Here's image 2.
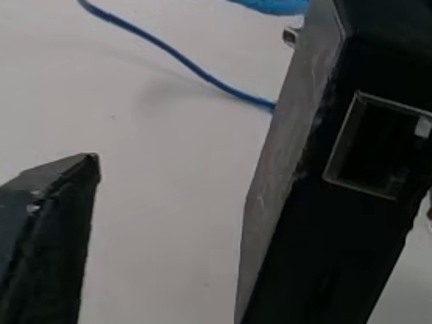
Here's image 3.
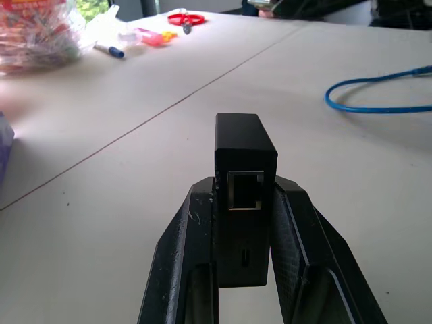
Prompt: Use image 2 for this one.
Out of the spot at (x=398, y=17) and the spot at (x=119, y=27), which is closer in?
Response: the spot at (x=398, y=17)

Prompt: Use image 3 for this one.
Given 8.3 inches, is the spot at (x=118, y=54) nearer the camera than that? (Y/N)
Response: N

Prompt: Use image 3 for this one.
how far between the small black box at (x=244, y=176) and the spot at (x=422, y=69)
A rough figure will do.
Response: ~13 inches

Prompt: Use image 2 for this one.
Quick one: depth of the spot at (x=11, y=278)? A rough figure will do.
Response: ~3 inches

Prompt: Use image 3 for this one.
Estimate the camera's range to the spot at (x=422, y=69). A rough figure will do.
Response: ~12 inches

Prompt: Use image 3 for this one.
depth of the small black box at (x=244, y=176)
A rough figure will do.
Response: ~3 inches

